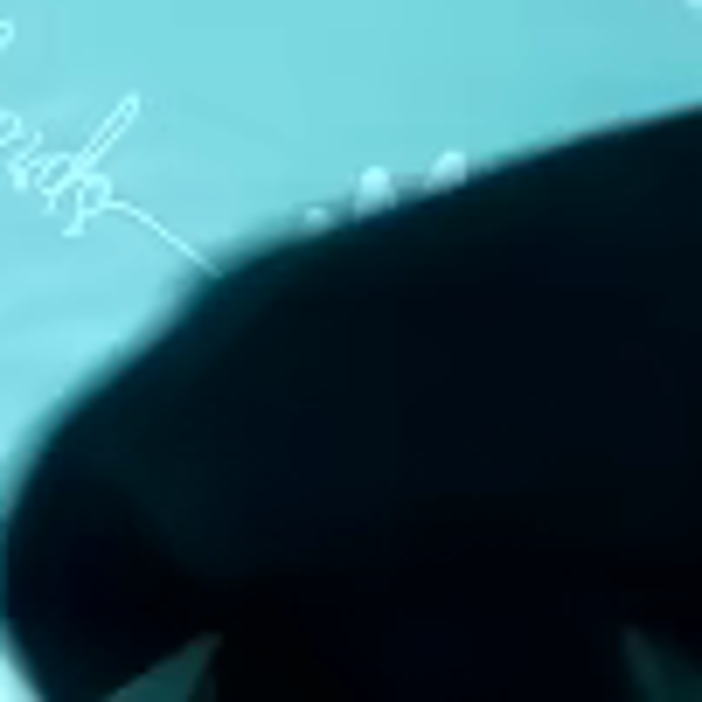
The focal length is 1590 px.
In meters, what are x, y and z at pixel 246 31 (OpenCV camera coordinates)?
(-0.027, -0.083, 0.417)

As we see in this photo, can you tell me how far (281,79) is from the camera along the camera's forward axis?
407mm

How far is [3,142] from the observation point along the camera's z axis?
0.488 m

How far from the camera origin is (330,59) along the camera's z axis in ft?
1.297

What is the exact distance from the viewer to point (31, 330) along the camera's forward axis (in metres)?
0.471

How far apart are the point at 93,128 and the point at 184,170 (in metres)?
0.043

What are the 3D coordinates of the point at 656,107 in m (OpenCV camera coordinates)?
(0.063, -0.051, 0.329)

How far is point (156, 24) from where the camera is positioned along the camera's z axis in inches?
17.43

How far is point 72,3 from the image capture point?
18.50 inches

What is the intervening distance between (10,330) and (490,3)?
0.191 metres

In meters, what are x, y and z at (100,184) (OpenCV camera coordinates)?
(-0.071, -0.047, 0.454)

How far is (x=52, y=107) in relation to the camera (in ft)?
1.552

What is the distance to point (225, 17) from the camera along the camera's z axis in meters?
0.424

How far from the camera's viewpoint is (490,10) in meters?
0.362
